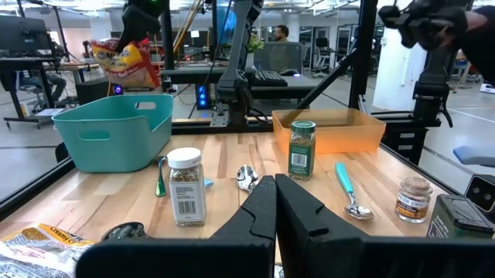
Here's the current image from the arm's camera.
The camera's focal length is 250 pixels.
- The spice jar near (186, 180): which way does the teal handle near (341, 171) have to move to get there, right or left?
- Left.
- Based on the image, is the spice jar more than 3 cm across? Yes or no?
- Yes.
